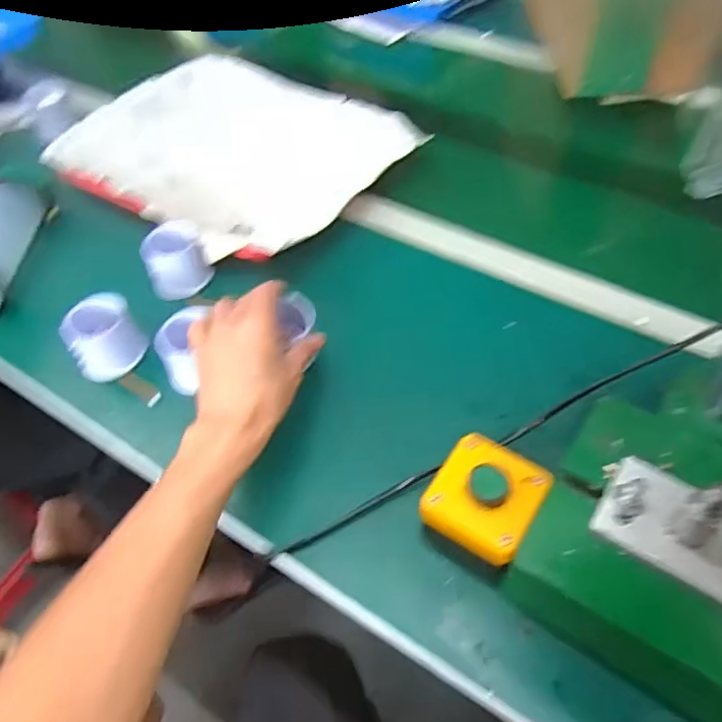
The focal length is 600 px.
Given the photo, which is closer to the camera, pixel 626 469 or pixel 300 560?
pixel 626 469

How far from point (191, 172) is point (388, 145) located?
0.233 metres

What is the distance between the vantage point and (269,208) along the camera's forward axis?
26.03 inches

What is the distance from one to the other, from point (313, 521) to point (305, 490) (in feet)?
0.096

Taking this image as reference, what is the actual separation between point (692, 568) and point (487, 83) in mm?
924

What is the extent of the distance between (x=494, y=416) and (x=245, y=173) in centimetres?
42.0

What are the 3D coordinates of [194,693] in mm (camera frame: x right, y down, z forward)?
(-282, 564, 1013)

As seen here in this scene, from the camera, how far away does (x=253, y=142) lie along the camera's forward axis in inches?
28.66

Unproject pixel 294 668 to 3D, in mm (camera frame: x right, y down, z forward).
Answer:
(-67, 311, 604)

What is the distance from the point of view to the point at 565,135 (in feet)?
2.615

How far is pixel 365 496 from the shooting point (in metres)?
0.481

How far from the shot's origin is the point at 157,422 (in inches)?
20.54

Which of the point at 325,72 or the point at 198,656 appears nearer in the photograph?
the point at 198,656

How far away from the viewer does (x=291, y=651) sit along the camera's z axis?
2.017 ft

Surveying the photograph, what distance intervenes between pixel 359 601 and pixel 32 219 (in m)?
0.533

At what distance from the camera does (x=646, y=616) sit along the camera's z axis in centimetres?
36.6

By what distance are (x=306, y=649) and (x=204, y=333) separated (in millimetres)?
365

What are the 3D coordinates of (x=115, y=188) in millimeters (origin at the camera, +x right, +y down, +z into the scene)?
(-267, -187, 649)

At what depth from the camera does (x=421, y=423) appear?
521 millimetres

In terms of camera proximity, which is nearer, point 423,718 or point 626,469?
point 626,469

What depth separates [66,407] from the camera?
1.747 feet

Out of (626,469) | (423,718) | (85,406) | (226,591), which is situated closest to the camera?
(626,469)

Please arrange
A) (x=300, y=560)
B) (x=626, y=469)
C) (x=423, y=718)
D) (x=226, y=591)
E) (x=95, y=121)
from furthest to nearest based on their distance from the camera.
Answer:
1. (x=226, y=591)
2. (x=423, y=718)
3. (x=95, y=121)
4. (x=300, y=560)
5. (x=626, y=469)
